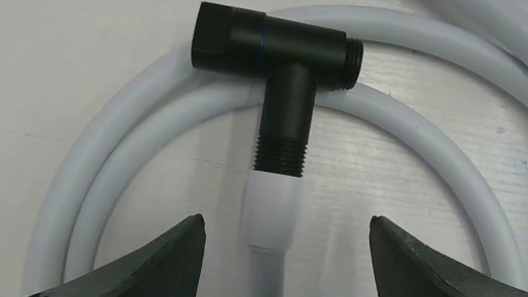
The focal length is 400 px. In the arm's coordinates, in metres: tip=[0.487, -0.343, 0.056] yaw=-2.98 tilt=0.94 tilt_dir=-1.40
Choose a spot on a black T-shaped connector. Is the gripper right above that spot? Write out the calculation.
Black T-shaped connector: pixel (274, 47)
Where the gripper would land: (287, 223)
Gap right in the image ≈ -0.005 m
Gap up in the image ≈ 0.069 m
Image right, in the arm's axes = (cos(yaw), sin(yaw)) = (cos(-2.98), sin(-2.98)) = (-0.987, -0.161)
Image up, in the arm's axes = (-sin(yaw), cos(yaw)) = (0.161, -0.987)
Move = gap right × image right + gap up × image up = -0.005 × (-0.987, -0.161) + 0.069 × (0.161, -0.987) = (0.016, -0.067) m
Goal = tip + move = (0.487, -0.343) + (0.016, -0.067) = (0.503, -0.410) m
Length of the move = √(0.016² + (-0.067)²) = 0.069 m
Lined up (within 0.02 m)? 0.069 ≥ 0.02, so no
